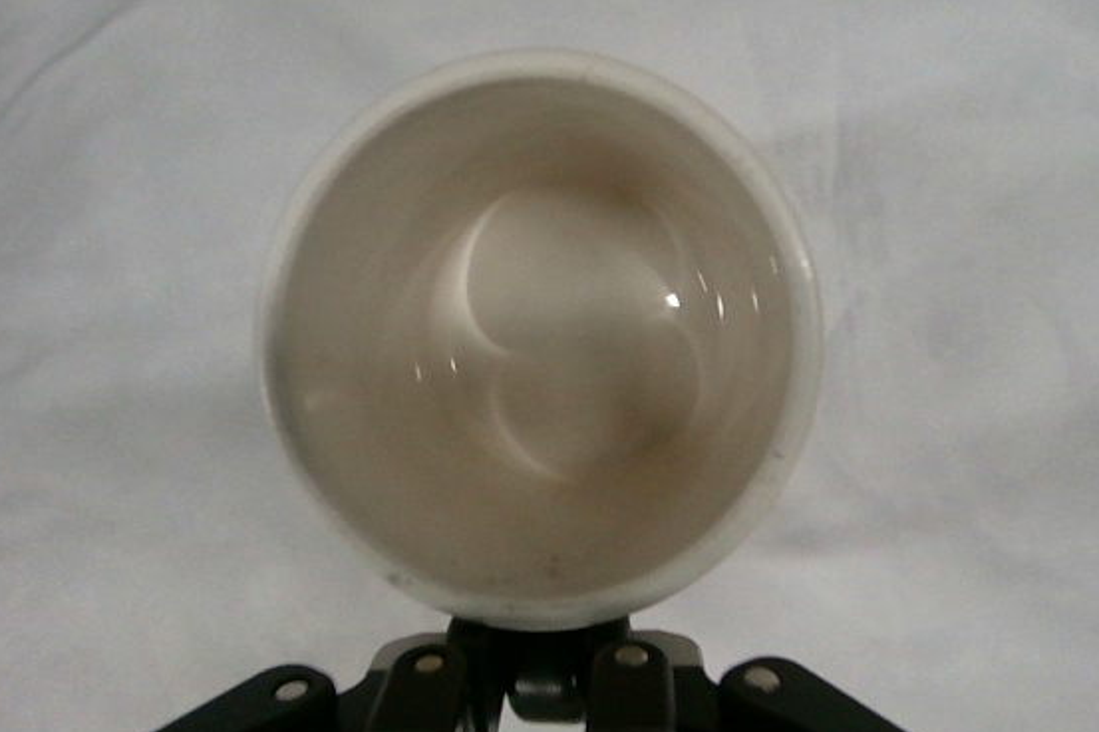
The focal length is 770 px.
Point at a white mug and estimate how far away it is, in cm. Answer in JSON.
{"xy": [539, 333], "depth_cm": 19.0}
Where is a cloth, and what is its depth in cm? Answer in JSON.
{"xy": [966, 36], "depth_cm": 21.9}
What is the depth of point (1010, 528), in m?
0.230
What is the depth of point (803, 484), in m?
0.239
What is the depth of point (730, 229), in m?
0.167
